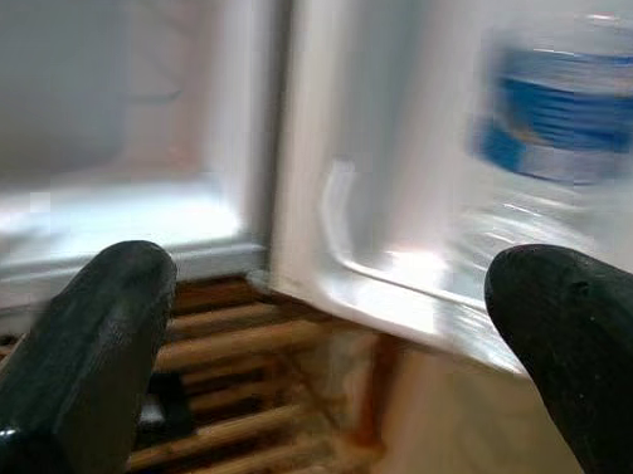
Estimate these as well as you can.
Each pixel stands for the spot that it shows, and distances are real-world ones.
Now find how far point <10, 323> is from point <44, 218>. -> 11.1 centimetres
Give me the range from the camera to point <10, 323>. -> 31.0 centimetres
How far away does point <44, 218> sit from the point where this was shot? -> 39.3 centimetres
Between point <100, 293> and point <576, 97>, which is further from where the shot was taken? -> point <576, 97>
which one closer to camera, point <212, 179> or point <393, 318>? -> point <393, 318>
